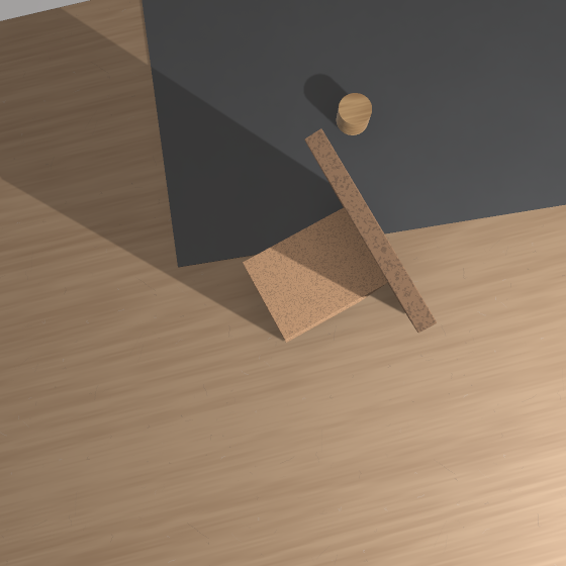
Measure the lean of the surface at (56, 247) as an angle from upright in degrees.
90°
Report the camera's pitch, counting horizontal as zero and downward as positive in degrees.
82°
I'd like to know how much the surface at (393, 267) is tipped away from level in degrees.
14°
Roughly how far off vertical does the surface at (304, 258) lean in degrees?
90°
